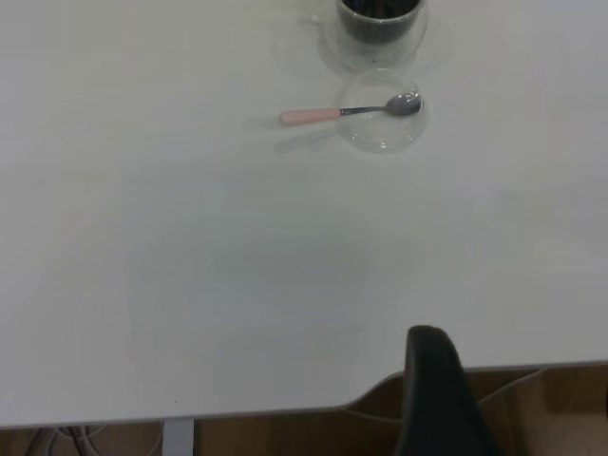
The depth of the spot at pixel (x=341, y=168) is 21.1 in.
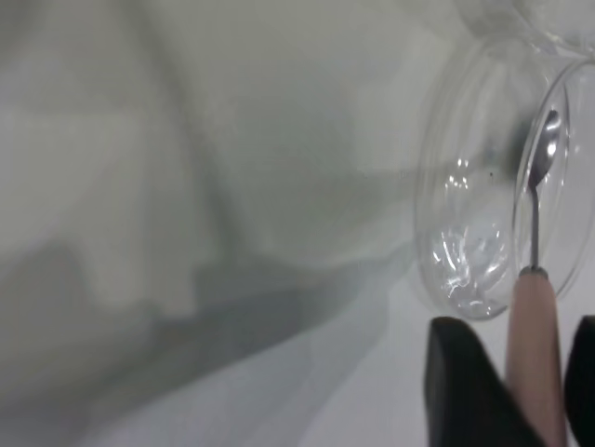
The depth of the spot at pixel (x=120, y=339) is 4.2 in.
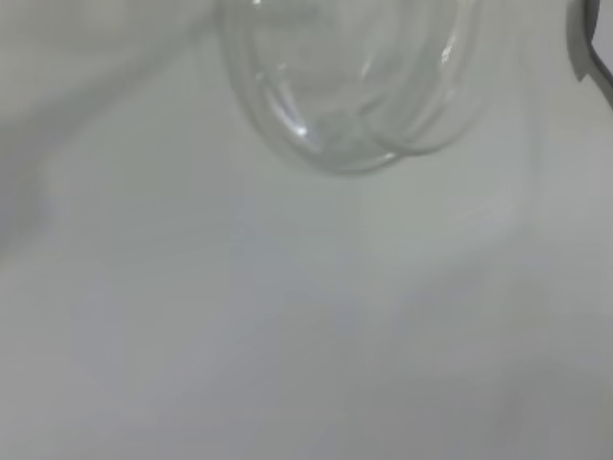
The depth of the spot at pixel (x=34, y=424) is 8.8 in.
